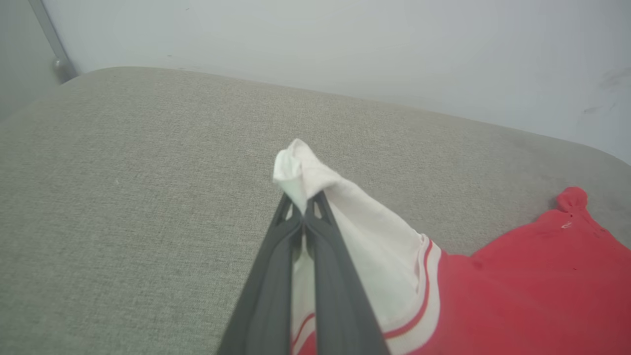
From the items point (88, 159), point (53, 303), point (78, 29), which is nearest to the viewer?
point (53, 303)

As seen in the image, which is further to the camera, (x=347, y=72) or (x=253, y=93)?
(x=347, y=72)

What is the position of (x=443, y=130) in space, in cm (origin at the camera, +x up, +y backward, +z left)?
(6.0, -37.9, -20.5)

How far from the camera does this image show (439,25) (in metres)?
0.506

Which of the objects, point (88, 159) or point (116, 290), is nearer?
point (116, 290)

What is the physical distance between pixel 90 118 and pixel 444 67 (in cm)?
66.5

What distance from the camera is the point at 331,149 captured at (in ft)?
0.944

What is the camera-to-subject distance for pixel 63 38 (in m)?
0.551

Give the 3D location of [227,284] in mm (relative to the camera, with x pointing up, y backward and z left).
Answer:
(-82, -169, 62)

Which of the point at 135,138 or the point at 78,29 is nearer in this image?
the point at 135,138

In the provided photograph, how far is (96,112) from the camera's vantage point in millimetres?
279

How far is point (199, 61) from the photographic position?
58.2cm

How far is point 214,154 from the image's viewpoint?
9.91 inches

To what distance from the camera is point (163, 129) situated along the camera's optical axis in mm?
270

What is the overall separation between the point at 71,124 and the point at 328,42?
474 mm

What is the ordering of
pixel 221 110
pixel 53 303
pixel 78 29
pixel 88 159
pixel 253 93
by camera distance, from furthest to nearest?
pixel 78 29, pixel 253 93, pixel 221 110, pixel 88 159, pixel 53 303

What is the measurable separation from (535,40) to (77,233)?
32.53 inches

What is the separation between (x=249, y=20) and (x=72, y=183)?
46.2cm

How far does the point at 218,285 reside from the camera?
16.8 centimetres

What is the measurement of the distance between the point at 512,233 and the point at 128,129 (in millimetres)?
419

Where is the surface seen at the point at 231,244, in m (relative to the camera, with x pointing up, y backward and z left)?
(-0.059, -0.189, 0.065)

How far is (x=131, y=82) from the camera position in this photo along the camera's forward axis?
1.126 ft

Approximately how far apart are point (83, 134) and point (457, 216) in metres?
0.404
